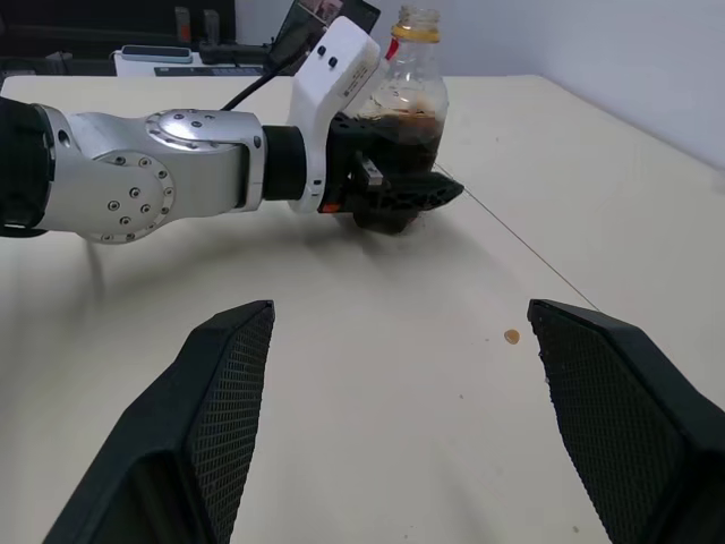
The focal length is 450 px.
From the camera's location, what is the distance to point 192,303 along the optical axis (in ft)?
0.866

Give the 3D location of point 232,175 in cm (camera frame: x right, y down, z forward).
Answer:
(-7.4, -5.6, 25.9)

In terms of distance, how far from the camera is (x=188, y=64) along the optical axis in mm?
896

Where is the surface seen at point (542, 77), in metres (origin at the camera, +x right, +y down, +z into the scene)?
(0.299, -0.317, 0.723)

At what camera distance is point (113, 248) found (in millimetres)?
288

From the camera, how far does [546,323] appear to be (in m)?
0.096

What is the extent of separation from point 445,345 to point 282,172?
143 mm

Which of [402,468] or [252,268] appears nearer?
[402,468]

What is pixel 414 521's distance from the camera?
191 millimetres

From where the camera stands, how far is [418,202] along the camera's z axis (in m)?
0.316

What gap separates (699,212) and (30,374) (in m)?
0.561

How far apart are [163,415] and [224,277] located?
230 mm

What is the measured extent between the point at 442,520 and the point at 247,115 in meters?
0.238

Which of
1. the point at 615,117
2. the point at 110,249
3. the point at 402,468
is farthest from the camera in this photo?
the point at 615,117

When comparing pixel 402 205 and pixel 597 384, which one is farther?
pixel 402 205

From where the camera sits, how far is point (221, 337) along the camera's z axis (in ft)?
0.249

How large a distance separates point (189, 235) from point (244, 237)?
0.037 meters

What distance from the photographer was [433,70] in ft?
0.974

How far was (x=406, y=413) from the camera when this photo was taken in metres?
0.230

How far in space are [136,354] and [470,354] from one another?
187 mm

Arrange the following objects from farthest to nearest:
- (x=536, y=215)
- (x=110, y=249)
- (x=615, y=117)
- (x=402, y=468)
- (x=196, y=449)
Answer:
1. (x=615, y=117)
2. (x=536, y=215)
3. (x=110, y=249)
4. (x=402, y=468)
5. (x=196, y=449)

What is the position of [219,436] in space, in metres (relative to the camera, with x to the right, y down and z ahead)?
(-0.021, 0.025, 0.067)
